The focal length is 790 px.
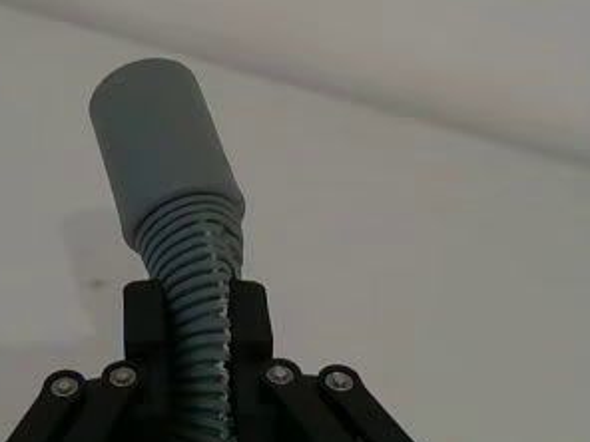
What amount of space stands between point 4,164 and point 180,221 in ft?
0.72

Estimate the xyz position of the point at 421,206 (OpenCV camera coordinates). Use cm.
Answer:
(6.0, -0.7, 39.5)

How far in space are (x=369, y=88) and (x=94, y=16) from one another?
0.535 ft

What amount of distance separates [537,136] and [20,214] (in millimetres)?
272

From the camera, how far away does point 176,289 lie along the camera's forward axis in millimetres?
166

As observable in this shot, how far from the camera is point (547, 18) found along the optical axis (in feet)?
1.30

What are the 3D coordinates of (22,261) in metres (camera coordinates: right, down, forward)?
(-0.117, 0.018, 0.324)

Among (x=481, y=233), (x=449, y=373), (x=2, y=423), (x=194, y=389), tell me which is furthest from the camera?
(x=481, y=233)

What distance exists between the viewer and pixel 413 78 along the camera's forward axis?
434 millimetres

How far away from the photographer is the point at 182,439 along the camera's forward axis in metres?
0.15

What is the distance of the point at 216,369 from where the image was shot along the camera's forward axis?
159 mm

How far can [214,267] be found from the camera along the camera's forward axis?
0.551 ft

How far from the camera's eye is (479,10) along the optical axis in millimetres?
400

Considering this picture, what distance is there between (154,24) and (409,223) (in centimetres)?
18.5

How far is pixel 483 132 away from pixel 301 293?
0.529 ft

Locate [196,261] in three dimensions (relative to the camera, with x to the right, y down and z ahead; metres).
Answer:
(-0.021, 0.009, 0.168)

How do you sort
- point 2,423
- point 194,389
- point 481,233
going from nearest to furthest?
point 194,389
point 2,423
point 481,233

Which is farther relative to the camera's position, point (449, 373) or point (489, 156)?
point (489, 156)

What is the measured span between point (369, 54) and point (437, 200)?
0.294 ft

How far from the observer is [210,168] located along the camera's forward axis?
0.18 m

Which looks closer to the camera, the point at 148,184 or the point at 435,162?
the point at 148,184

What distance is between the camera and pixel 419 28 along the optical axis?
0.41 metres
